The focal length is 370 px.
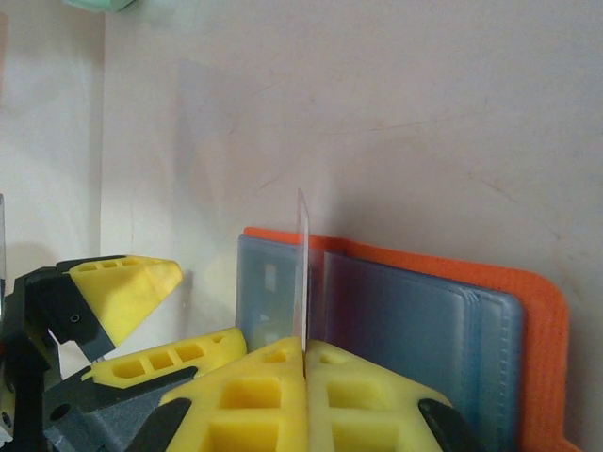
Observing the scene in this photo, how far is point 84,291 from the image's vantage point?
21.6 centimetres

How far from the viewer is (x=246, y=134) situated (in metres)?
0.191

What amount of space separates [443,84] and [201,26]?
197 millimetres

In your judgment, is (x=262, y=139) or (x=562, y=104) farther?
(x=262, y=139)

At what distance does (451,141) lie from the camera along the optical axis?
0.326ft

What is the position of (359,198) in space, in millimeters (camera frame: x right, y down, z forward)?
(20, -10, 127)

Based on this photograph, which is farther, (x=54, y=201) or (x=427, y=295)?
(x=54, y=201)

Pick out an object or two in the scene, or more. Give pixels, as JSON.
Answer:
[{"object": "card", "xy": [301, 273]}]

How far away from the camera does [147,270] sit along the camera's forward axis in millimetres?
233

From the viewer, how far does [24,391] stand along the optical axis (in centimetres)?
15.7

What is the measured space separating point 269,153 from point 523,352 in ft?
0.423

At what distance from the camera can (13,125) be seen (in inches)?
20.32

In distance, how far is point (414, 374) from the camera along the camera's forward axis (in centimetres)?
9.5

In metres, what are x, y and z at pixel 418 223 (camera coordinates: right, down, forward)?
(0.035, -0.001, 0.107)

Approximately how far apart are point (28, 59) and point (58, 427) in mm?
589

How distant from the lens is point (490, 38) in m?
0.091

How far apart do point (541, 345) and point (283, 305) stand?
8.9cm

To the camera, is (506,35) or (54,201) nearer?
(506,35)
